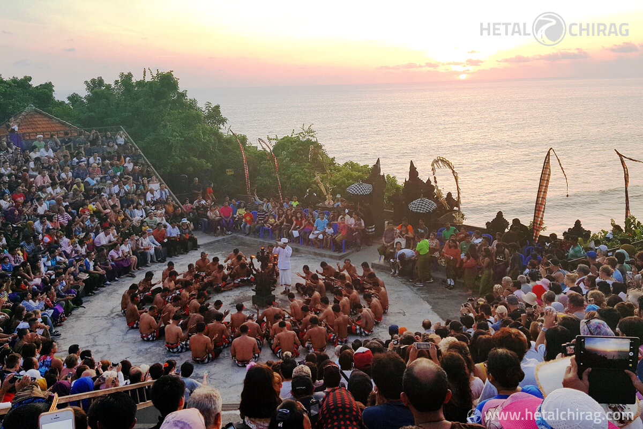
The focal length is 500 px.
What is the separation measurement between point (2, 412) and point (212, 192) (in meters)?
17.9

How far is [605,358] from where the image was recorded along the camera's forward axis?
3.45 metres

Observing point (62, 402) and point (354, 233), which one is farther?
point (354, 233)

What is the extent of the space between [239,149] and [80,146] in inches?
312

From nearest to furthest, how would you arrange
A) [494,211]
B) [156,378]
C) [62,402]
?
[62,402] < [156,378] < [494,211]

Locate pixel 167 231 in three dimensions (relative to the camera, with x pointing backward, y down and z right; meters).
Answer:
(-17.86, 0.60, -5.49)

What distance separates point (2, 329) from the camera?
33.1ft

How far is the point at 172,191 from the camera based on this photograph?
24.0m

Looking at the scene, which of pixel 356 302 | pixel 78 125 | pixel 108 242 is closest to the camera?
pixel 356 302

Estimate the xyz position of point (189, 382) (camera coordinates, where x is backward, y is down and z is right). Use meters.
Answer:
(-7.36, 2.47, -1.94)

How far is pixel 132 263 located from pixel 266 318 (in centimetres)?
663

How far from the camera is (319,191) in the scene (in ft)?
74.6

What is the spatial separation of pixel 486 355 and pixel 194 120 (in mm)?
21680

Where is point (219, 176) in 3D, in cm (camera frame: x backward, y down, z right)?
(-2509, -192, -510)

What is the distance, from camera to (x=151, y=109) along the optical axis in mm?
25312

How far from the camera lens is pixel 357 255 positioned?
677 inches

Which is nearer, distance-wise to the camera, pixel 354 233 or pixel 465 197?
pixel 354 233

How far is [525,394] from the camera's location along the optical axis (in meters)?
3.90

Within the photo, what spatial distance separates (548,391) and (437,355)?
2.05 metres

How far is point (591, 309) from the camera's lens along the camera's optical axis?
7117 mm

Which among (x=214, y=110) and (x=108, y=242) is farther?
(x=214, y=110)

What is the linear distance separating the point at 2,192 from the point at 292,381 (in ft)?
51.0

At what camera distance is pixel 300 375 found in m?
5.50
